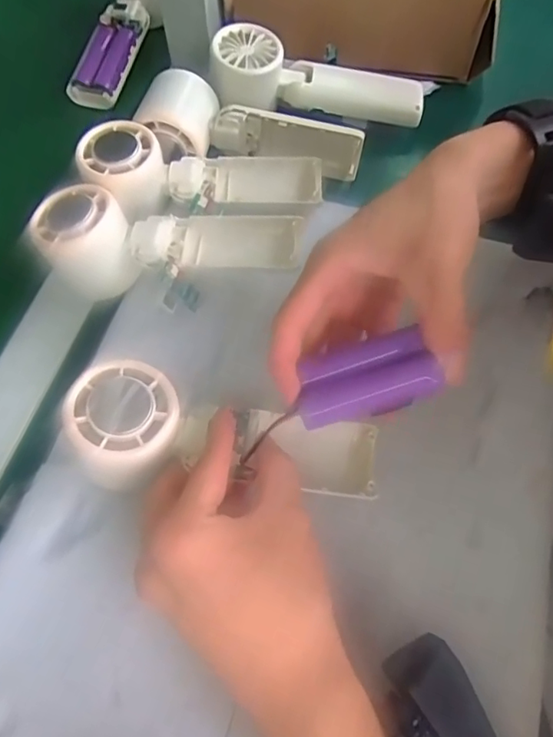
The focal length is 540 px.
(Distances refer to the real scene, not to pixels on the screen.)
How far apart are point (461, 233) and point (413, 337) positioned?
0.05 m

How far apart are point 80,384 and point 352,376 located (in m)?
0.14

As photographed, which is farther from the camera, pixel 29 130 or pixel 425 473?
pixel 29 130

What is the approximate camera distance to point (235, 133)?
38.8cm

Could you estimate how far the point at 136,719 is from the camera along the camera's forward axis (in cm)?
25.6

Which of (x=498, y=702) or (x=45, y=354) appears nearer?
(x=498, y=702)

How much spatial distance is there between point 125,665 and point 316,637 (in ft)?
0.37

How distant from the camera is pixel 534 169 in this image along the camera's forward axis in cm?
28.6

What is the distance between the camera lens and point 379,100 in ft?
1.34

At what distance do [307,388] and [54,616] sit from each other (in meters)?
0.17

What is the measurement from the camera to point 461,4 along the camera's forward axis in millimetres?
395

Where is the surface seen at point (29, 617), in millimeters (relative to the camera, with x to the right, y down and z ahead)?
(-126, 127, 273)

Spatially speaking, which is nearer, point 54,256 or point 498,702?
point 498,702

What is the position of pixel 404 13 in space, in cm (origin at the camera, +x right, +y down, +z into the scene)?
(9.7, -27.0, 40.7)

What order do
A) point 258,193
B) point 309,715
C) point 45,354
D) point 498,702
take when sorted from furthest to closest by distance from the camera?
1. point 258,193
2. point 45,354
3. point 498,702
4. point 309,715

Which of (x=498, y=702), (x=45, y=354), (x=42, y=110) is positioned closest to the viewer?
(x=498, y=702)

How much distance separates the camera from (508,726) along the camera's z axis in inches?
9.84

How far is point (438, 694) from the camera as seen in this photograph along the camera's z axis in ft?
0.77

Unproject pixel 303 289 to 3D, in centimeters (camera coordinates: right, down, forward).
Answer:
(1.3, -3.7, 25.0)

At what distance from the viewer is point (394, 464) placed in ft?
1.00

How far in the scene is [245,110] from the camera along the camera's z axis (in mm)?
375

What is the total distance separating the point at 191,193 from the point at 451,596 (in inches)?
11.55

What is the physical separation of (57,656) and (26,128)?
0.65 meters
